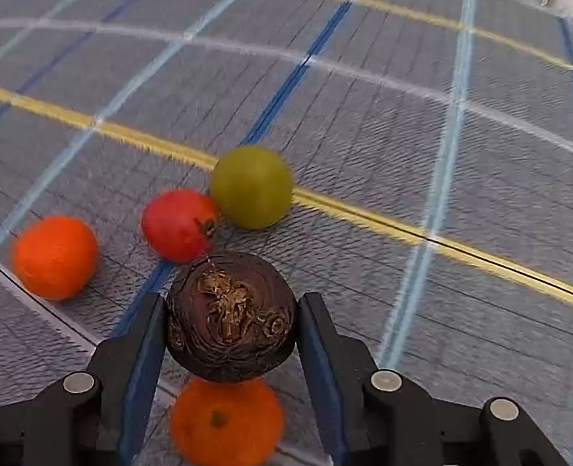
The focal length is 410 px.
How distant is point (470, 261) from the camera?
6.97 inches

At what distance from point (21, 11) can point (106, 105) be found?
30.0 centimetres

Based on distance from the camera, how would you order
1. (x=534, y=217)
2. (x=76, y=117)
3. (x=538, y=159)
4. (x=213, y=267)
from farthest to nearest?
(x=76, y=117)
(x=538, y=159)
(x=534, y=217)
(x=213, y=267)

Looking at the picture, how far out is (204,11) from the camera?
1.031 ft

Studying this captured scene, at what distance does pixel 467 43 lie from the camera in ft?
0.904

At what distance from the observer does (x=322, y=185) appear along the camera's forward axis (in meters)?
0.204

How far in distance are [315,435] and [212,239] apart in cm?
9.1

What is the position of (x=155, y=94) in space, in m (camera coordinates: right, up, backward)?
(-0.085, 0.091, -0.250)

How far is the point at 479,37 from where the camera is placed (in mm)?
282

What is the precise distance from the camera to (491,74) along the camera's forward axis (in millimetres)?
253

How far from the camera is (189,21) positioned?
304 millimetres

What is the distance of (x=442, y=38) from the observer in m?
0.279

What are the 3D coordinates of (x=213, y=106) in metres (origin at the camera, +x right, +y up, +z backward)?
(-0.044, 0.077, -0.239)

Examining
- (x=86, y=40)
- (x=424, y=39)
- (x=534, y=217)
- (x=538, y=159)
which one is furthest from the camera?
(x=86, y=40)

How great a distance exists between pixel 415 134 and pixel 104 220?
0.579 feet

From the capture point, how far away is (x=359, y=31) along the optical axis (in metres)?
0.283

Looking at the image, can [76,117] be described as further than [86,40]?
No

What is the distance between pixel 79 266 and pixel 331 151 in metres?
0.138

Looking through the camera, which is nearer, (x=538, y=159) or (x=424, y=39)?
(x=538, y=159)

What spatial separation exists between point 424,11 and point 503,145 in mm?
163

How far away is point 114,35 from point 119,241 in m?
0.217

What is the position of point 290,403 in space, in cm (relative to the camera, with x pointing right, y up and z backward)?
(0.3, -6.5, -14.8)
